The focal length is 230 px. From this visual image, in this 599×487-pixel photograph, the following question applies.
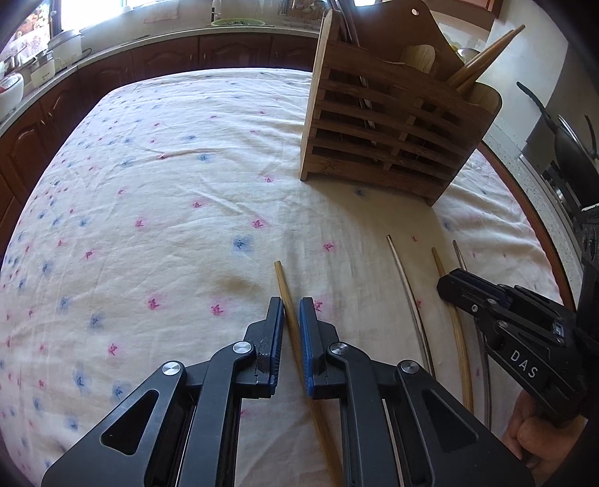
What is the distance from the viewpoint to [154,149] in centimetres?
18.7

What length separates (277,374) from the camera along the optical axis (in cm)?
7.5

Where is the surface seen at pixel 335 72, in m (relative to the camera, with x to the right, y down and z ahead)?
(0.029, -0.107, 0.111)

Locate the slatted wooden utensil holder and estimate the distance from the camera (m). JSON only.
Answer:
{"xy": [389, 127], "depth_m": 0.141}

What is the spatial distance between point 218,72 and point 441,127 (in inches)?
14.87

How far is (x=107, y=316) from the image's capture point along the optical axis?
10.4cm

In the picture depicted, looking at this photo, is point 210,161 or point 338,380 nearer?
point 338,380

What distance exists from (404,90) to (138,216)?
20.6 cm

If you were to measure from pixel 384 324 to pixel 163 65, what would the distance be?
1.316m

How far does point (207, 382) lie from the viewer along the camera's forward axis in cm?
6.1

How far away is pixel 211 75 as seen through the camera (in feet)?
1.017

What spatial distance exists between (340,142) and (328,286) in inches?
4.07

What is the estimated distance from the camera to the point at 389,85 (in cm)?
11.2

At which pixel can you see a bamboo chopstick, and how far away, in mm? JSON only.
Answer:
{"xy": [290, 318], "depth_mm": 124}

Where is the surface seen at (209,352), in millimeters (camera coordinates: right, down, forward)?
(-41, 56, 107)

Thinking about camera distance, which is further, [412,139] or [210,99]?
[210,99]

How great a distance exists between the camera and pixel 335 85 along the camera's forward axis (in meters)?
0.118

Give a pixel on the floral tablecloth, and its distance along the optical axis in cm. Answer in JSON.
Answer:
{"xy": [150, 187], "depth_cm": 16.1}

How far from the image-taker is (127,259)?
12.6cm

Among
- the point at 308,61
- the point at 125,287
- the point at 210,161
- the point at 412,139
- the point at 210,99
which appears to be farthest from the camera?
the point at 308,61
